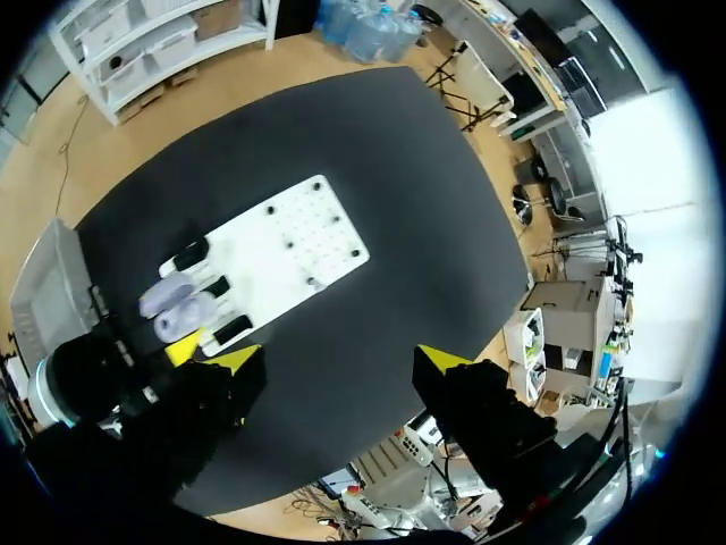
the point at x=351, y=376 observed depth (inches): 14.5
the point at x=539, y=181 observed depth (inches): 56.4
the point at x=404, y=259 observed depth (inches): 15.9
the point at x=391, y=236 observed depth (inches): 15.7
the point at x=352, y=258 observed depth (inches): 14.5
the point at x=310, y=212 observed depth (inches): 14.0
